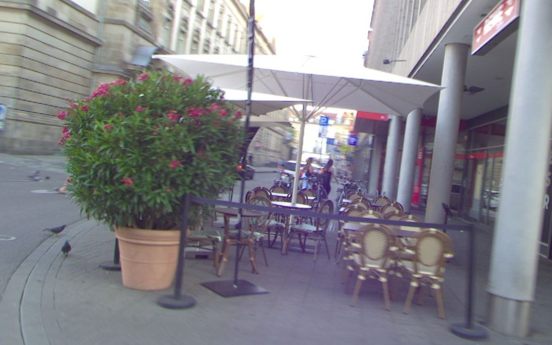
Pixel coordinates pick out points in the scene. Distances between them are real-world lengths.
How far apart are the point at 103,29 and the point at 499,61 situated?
2516cm

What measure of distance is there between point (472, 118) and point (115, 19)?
2077 cm

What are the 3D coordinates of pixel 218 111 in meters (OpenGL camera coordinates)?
(-0.53, 0.56, -4.84)

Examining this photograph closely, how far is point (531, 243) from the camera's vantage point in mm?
4775

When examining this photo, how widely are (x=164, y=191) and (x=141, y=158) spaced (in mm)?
359

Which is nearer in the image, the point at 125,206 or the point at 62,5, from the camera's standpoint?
the point at 125,206

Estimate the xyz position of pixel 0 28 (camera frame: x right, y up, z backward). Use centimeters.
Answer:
(-1224, 625, -2355)

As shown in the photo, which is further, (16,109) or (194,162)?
(16,109)

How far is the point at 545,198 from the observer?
484cm

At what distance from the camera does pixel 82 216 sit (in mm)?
9671

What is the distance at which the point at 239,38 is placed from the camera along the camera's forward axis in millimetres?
59377

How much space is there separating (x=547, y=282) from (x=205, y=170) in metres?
5.98

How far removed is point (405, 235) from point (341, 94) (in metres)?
4.30

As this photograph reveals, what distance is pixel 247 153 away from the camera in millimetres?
5441

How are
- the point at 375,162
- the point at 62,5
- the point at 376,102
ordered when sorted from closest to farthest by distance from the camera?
the point at 376,102
the point at 62,5
the point at 375,162

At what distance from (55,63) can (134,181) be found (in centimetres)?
2408

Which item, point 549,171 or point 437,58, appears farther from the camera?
point 437,58

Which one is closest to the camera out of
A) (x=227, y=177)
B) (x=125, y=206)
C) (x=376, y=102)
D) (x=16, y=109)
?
(x=125, y=206)

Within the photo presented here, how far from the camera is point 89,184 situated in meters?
4.95

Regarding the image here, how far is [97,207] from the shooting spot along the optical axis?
4.90 metres

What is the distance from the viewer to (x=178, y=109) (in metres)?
4.88

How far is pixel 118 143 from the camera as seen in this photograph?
4.69m

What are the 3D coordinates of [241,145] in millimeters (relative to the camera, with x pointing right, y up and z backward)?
(-342, 272, -5256)
